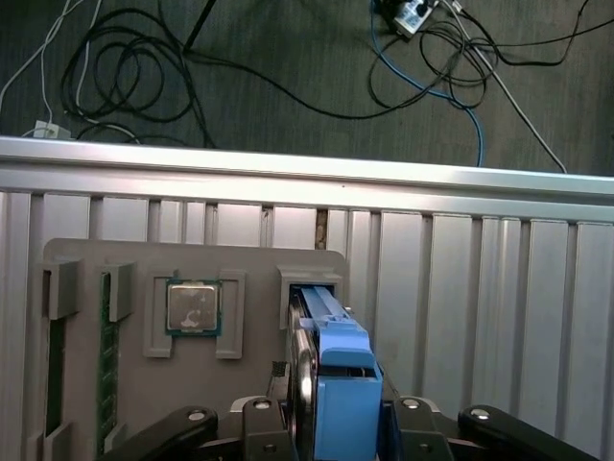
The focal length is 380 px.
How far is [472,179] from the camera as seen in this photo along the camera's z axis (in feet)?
0.944

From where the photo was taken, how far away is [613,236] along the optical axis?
0.985 ft

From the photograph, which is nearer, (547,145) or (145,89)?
(145,89)

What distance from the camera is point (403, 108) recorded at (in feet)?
3.806

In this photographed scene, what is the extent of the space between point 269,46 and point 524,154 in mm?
862

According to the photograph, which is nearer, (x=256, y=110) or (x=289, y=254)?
(x=289, y=254)

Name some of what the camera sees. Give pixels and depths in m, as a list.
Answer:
- disk [305,377]: 0.127 m

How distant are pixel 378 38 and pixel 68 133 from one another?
0.936 metres

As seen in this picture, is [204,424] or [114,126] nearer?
[204,424]

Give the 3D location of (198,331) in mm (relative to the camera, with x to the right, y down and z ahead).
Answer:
(-73, 64, 253)

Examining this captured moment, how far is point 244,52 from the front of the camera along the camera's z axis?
1.108 metres

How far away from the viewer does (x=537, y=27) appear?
1.188 m

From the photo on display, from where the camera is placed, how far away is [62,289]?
9.31 inches

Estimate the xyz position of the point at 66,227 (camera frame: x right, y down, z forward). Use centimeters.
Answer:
(-16.8, -0.6, 26.3)

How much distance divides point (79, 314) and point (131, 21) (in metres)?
1.119

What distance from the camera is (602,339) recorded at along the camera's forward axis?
0.986ft

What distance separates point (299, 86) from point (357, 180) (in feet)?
3.073

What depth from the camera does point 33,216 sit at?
0.261 m
